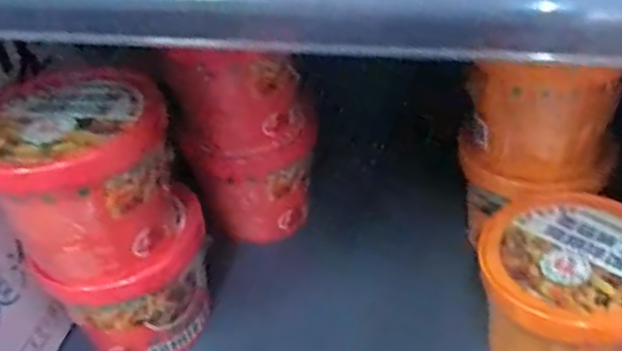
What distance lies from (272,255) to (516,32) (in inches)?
14.31

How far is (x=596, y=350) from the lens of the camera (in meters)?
0.37

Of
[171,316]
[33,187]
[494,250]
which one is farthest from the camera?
[171,316]

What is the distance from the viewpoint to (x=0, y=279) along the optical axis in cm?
43.1

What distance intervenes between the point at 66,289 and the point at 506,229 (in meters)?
0.28

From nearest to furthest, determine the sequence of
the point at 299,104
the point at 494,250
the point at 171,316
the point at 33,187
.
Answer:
the point at 33,187 → the point at 494,250 → the point at 171,316 → the point at 299,104

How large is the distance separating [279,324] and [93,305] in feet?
0.63

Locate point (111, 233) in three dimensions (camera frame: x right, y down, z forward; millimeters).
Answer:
(-116, 34, 386)

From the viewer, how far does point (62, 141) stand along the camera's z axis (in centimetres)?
36.9

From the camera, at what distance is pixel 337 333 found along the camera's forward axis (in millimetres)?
571

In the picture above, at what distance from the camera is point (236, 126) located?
49.3 centimetres

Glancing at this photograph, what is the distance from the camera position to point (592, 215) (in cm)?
42.6

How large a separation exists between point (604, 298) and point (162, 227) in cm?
26.8

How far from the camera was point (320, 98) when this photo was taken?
20.29 inches

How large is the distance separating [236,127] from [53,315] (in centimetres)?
19.4

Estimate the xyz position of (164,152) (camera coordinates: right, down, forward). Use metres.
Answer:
(-0.086, -0.013, 0.393)

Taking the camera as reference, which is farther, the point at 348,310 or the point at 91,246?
the point at 348,310

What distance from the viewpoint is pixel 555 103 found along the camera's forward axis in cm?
41.7

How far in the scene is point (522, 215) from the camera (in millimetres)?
427

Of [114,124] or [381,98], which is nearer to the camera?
[114,124]

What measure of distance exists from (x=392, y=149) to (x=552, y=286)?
0.674 feet

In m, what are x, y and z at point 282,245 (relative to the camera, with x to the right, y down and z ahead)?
(-0.024, 0.060, 0.559)

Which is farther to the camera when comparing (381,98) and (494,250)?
(381,98)
